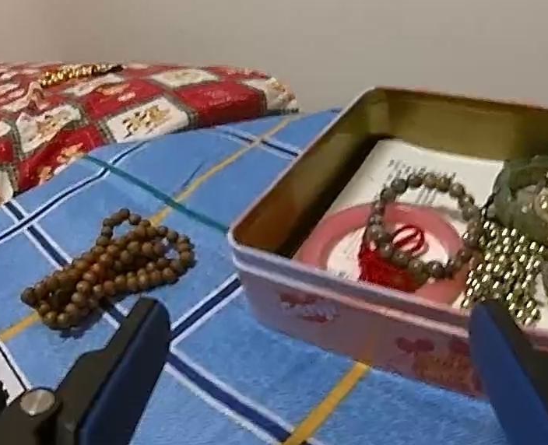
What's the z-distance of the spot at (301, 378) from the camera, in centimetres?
18.5
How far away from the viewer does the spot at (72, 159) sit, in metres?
0.404
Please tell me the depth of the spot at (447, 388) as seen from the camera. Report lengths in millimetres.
165
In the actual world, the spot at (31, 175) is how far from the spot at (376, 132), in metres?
0.293
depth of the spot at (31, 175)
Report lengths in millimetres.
380
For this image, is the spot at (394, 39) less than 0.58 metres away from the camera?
No.
